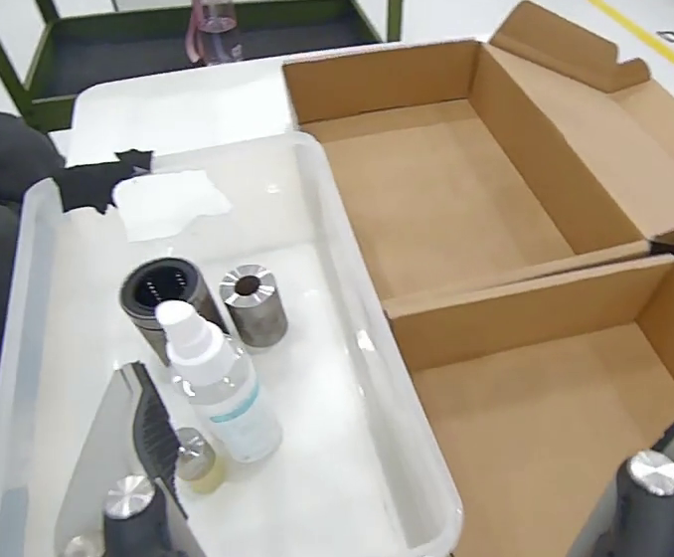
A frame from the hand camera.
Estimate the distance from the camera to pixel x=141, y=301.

33.0 centimeters

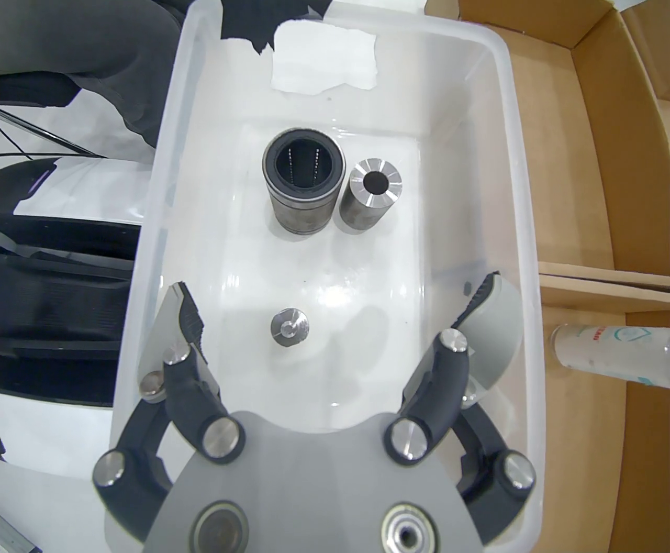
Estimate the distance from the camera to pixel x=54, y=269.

43.8 centimeters

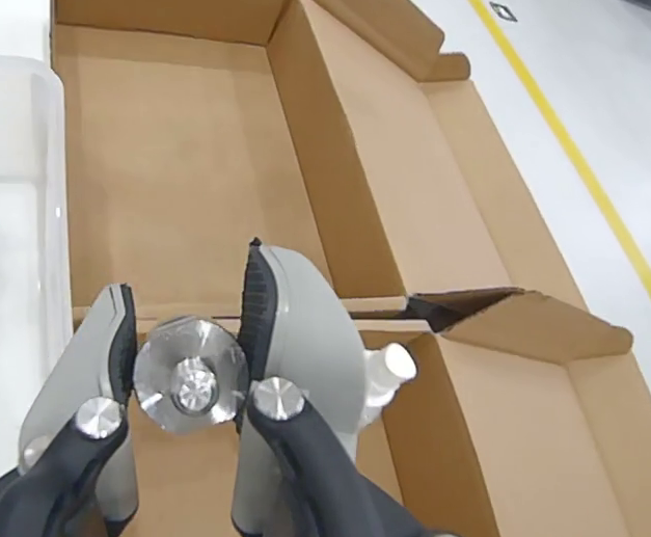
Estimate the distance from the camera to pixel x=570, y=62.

239.9 centimeters

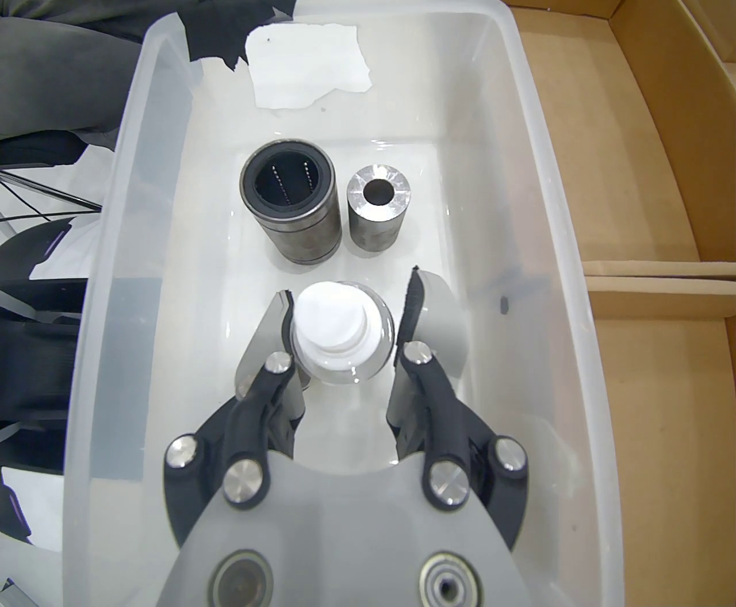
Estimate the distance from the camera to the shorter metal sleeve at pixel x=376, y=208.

16.3 centimeters

